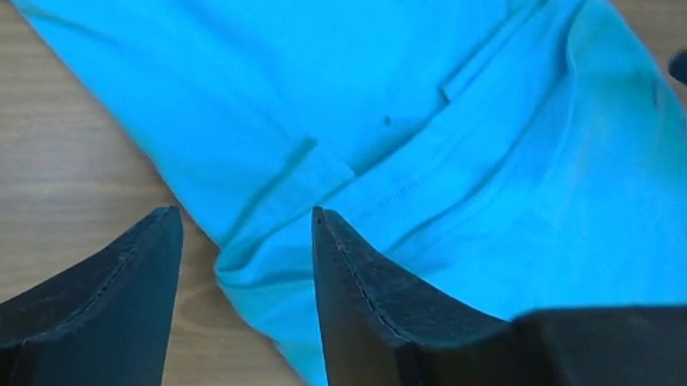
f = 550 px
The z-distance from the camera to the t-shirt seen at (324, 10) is 25.1 centimeters.
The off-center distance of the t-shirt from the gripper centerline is 3.2 centimeters to the right.
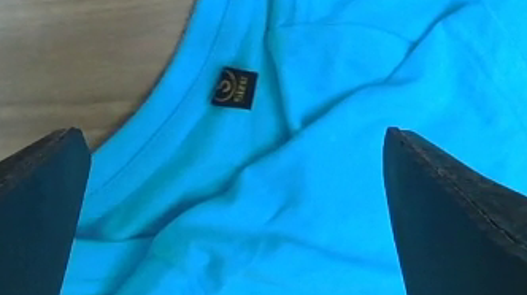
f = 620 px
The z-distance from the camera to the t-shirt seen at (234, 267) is 25.7 centimeters.
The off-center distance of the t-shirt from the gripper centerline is 0.4 centimeters to the left.
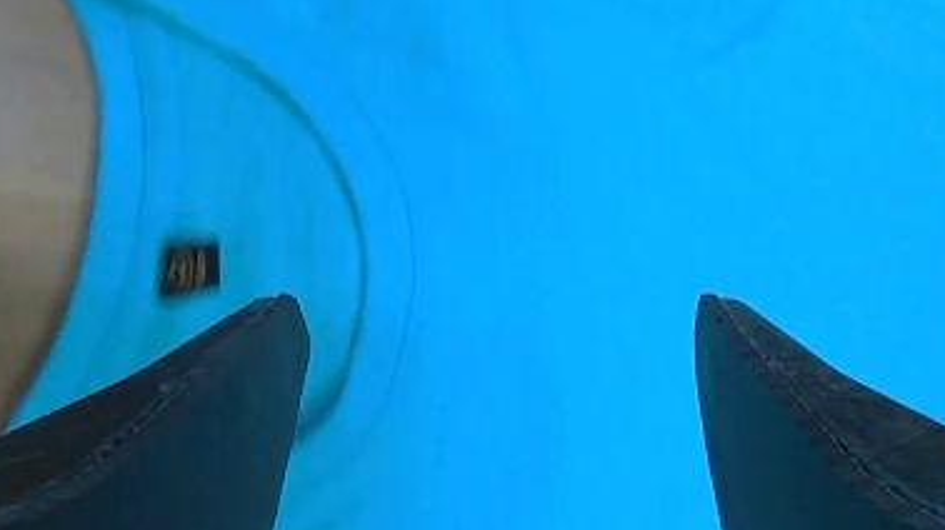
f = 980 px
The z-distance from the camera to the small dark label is 28.0 centimeters.
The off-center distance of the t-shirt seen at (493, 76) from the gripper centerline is 0.8 centimeters to the left.
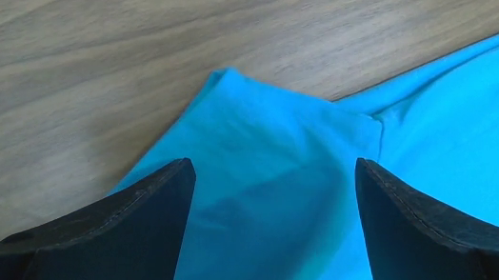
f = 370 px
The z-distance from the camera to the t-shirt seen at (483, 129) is 20.7 centimeters.
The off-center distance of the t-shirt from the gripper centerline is 11.5 centimeters to the right.
